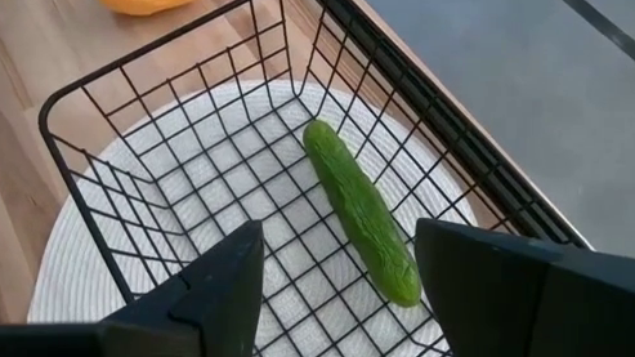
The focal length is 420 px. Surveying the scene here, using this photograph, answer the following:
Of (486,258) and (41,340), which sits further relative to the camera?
(486,258)

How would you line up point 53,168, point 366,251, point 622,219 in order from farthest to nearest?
point 622,219 → point 53,168 → point 366,251

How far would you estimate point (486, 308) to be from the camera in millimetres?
75

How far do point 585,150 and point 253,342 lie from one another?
1.59m

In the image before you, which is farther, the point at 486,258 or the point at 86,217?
the point at 86,217

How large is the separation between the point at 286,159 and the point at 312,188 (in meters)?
0.04

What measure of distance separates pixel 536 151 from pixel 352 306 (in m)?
1.26

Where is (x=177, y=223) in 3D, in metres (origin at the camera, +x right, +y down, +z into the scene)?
(-0.120, 0.038, 0.354)

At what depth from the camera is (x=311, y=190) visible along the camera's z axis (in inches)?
14.67

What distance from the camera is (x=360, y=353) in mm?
326

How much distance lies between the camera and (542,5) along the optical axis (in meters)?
1.62

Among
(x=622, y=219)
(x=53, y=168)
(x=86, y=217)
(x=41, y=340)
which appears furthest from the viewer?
(x=622, y=219)

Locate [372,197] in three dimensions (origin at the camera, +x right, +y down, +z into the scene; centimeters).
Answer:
(4.4, 1.5, 33.7)

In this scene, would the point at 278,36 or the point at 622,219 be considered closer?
the point at 278,36

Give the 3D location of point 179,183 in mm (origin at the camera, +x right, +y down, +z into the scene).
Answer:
(-122, 4, 367)

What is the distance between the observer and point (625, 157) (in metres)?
1.39

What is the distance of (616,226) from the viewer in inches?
51.44

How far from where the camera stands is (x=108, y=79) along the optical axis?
1.326 ft

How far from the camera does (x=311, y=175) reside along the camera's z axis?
0.38 meters

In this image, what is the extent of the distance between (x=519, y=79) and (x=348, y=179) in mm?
1380

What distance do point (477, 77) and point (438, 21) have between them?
0.27 metres

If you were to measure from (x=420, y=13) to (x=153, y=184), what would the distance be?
1.46m

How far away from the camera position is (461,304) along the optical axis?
0.08m
